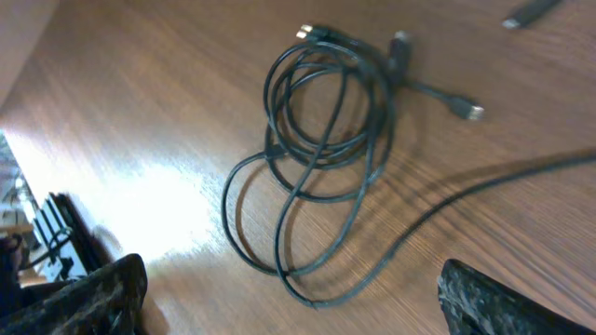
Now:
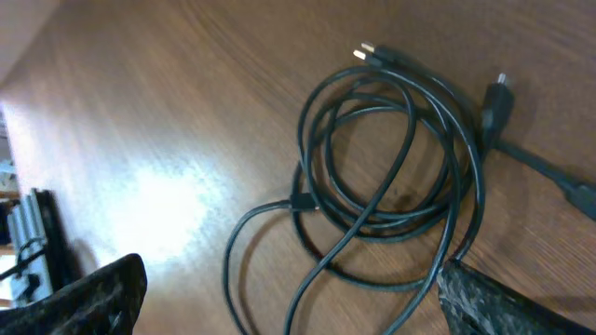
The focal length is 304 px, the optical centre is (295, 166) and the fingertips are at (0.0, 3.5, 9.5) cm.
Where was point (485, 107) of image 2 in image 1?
[390, 56]
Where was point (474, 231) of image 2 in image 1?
[391, 142]
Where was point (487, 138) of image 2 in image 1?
[393, 77]
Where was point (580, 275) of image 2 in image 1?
[463, 158]
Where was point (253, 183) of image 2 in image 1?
[236, 147]
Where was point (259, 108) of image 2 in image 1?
[233, 90]
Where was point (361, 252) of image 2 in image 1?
[322, 179]
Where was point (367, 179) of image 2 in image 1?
[319, 126]
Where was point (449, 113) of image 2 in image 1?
[368, 66]
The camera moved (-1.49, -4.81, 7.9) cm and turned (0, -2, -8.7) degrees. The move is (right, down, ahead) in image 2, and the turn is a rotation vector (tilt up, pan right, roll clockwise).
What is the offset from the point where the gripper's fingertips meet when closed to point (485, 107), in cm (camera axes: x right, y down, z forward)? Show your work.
Match in image 1: (390, 56)
Lens distortion: small
With the camera's turn undone = (390, 56) rotated by (0, 2, 8.7) degrees = (418, 71)
Shift in x = 418 - 485 = -67 px
Pixels from centre = 418 - 295 = 123 px
Depth = (focal length · move right - pixels from centre · move ahead) / shift = (304 · (-1.49) - 123 · 7.9) / (-67) = (-452.96 - 971.7) / (-67) = -1424.66 / (-67) = 21.3 cm
Right of the camera ≈ 13.5 cm
Down from the camera ≈ -4.2 cm
Offset = (right, down, depth) - fingertips = (13.5, -4.2, 21.3) - (0.0, 3.5, 9.5) = (13.5, -7.7, 11.8) cm
Between the fingers? no
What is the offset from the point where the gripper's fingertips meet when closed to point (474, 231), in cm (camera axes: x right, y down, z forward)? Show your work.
Match in image 1: (391, 142)
Lens distortion: small
With the camera's turn undone = (391, 142) rotated by (0, 2, 8.7) degrees = (405, 157)
Shift in y = 157 - 231 = -74 px
Pixels from centre = 157 - 166 = -9 px
Depth = (focal length · move down - pixels from centre · move ahead) / shift = (304 · (-4.81) - (-9) · 7.9) / (-74) = (-1462.24 - (-71.1)) / (-74) = -1391.14 / (-74) = 18.8 cm
Right of the camera ≈ 11.2 cm
Down from the camera ≈ 4.1 cm
Offset = (right, down, depth) - fingertips = (11.2, 4.1, 18.8) - (0.0, 3.5, 9.5) = (11.2, 0.6, 9.3) cm
Between the fingers? no
